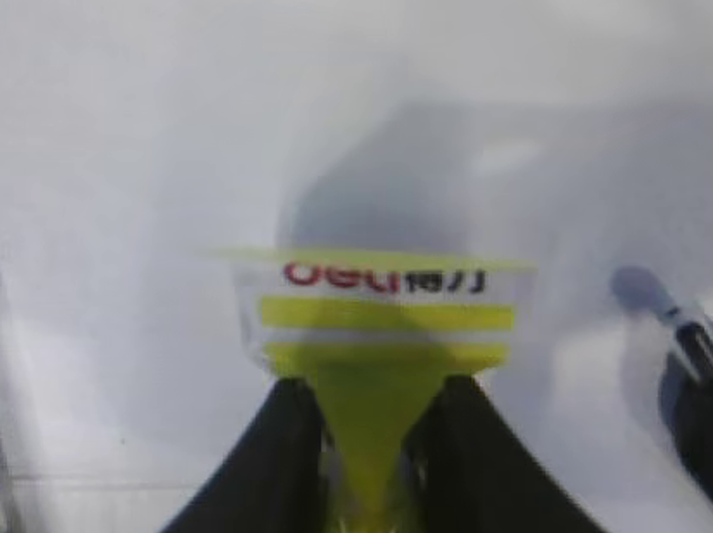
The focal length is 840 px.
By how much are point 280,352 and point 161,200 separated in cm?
2.6

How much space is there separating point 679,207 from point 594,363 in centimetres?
2.5

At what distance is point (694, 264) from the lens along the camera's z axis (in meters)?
0.115

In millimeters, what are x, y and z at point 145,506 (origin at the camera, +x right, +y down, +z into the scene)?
(-32, 36, 131)

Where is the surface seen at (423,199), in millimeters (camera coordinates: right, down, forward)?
(9, -9, 113)

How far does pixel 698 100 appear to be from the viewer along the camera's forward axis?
0.107 m

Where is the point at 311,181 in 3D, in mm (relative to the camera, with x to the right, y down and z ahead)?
(-6, -11, 113)

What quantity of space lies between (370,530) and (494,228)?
0.139 ft

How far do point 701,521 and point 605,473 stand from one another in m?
0.017

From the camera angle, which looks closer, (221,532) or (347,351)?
(221,532)

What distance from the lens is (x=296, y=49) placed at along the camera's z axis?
0.353 feet

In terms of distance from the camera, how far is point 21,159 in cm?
11.5

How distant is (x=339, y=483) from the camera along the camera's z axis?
0.356 feet

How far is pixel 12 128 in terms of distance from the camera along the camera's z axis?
0.113 meters

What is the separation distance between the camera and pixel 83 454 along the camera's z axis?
13.0 centimetres

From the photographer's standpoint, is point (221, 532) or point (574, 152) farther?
point (574, 152)

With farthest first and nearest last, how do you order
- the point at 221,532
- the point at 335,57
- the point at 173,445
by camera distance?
the point at 173,445 > the point at 335,57 > the point at 221,532

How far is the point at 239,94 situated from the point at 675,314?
2.57 inches

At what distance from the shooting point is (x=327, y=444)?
0.109 metres

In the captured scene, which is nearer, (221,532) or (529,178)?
(221,532)

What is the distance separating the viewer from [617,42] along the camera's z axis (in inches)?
4.14

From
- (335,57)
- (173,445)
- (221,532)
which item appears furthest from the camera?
(173,445)

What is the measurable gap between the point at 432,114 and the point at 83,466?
7.4 cm
